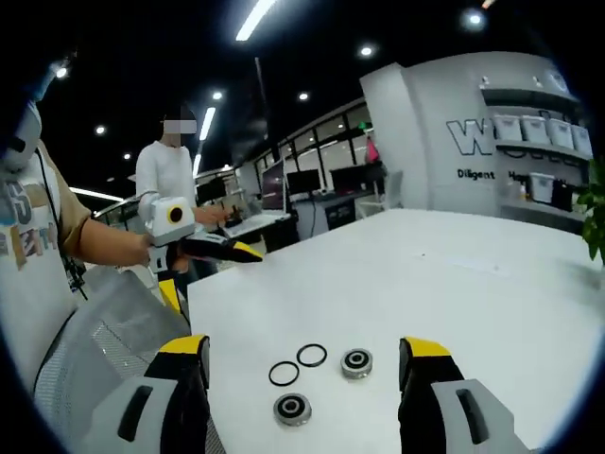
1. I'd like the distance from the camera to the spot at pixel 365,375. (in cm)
Roughly 20.3 cm from the viewpoint.
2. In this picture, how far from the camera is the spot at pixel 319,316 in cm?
Looks like 34.8 cm.
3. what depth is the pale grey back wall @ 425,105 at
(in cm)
156.7 cm.
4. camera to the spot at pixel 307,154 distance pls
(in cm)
421.0 cm.
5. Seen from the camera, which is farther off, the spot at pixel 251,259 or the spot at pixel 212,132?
It would be the spot at pixel 212,132.
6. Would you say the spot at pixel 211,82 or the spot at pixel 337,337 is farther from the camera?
Looks like the spot at pixel 211,82.
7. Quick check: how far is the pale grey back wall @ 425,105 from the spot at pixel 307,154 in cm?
Around 297.3 cm.
